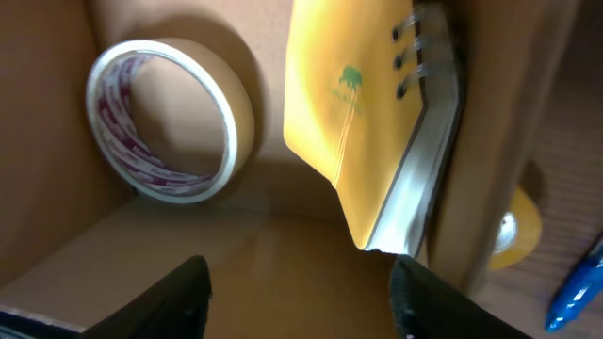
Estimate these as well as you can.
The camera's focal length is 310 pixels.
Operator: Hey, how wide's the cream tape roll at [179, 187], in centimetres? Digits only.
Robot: 9.2
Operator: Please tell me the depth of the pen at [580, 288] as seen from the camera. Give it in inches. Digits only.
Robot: 6.4
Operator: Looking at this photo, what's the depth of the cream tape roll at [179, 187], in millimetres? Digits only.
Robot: 186
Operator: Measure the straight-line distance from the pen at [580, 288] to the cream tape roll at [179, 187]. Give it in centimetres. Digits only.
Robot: 23.2
